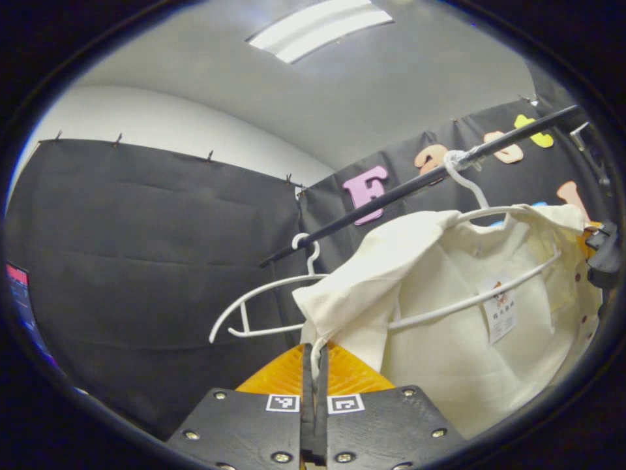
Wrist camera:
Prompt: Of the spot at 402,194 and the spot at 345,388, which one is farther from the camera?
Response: The spot at 402,194 is more distant.

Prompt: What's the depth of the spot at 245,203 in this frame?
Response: 111.9 cm or so.

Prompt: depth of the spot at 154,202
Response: About 73.8 cm from the camera.

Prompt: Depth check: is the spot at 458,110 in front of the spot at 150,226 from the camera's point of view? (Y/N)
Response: N

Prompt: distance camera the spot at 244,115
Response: Approximately 194.4 cm.

